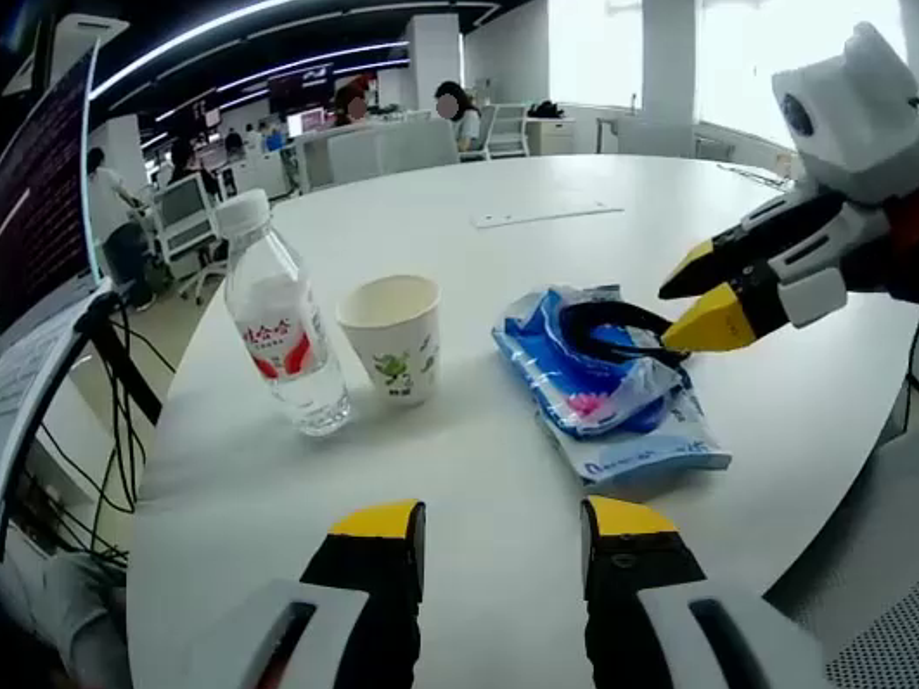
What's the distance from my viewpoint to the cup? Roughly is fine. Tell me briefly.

The depth at the cup is 22cm.

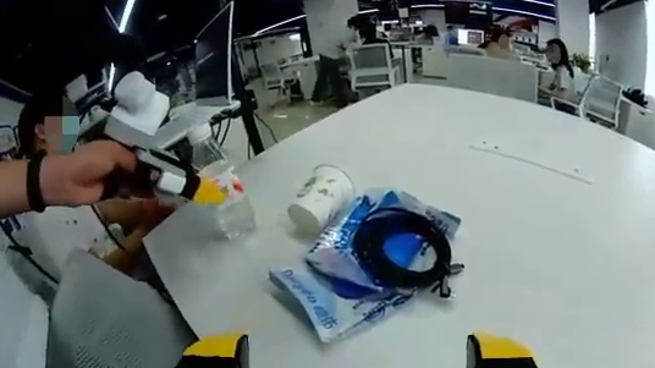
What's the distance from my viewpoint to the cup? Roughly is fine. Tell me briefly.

The depth at the cup is 33cm.

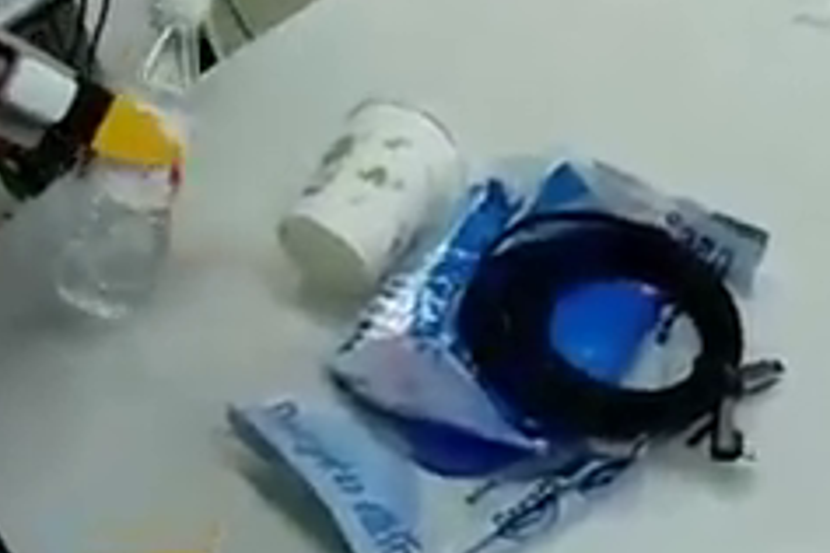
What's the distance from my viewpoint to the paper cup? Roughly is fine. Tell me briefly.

The depth at the paper cup is 34cm.

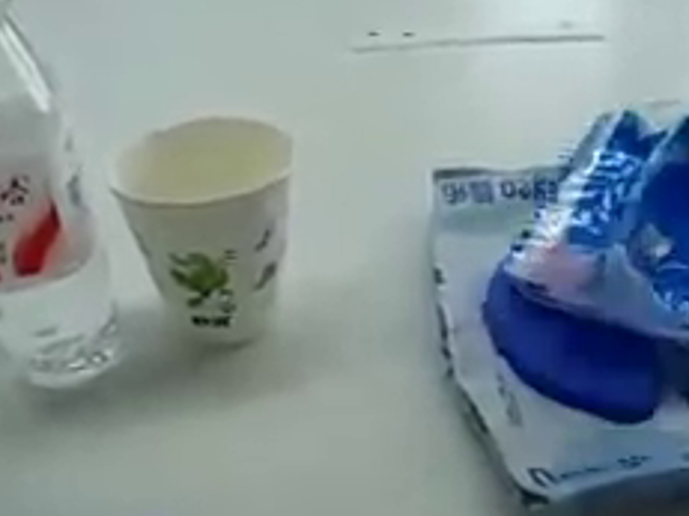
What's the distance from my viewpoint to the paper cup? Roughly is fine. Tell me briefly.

The depth at the paper cup is 22cm.

